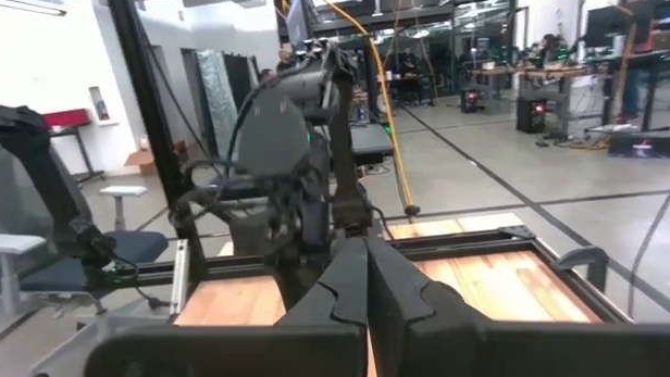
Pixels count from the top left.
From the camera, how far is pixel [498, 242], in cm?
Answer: 76.0 cm or so.
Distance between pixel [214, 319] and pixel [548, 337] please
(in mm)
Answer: It comes to 705 mm.
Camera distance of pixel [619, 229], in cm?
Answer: That's 238.8 cm.
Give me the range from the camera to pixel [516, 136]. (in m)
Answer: 5.052 m, roughly.
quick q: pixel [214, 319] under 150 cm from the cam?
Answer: yes
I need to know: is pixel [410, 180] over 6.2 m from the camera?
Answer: no
